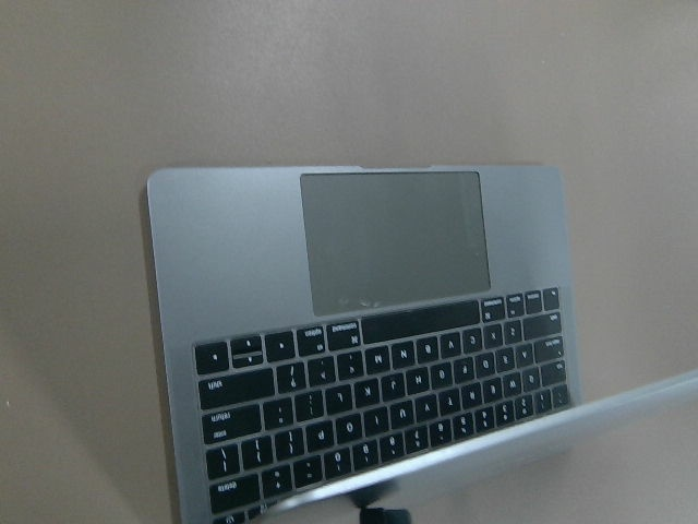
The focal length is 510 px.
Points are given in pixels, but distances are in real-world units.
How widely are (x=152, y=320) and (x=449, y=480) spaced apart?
20.4 centimetres

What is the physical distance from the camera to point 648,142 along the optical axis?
18.22 inches

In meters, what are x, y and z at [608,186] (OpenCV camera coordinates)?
(0.222, -0.068, 0.435)

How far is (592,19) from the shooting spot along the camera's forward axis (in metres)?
0.43

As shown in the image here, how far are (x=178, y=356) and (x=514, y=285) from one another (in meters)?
0.24

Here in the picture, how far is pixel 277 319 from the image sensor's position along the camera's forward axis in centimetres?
29.0

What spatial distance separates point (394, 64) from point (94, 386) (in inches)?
10.50

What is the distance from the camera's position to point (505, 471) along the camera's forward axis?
1.217 feet

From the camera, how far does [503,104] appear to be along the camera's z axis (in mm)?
384

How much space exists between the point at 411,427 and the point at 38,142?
10.46 inches

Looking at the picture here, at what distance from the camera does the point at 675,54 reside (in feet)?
1.60

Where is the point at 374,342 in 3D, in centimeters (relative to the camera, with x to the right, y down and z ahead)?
(1.6, 4.8, 31.7)

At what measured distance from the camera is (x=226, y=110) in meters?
0.29

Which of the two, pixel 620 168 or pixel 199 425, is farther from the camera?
pixel 620 168

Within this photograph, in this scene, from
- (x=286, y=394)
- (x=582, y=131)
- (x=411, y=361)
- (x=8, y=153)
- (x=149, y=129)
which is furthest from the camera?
(x=582, y=131)

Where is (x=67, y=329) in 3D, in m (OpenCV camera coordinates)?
(-0.140, 0.032, 0.251)

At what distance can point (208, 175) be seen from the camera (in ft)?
0.91

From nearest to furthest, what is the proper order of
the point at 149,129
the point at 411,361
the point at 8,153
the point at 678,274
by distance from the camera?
the point at 8,153
the point at 149,129
the point at 411,361
the point at 678,274

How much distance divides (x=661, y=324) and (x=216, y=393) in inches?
15.91

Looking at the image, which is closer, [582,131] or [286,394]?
[286,394]

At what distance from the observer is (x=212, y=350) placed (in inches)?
10.77

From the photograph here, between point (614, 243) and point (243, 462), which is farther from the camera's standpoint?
point (614, 243)

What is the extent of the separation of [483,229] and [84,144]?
0.25 meters
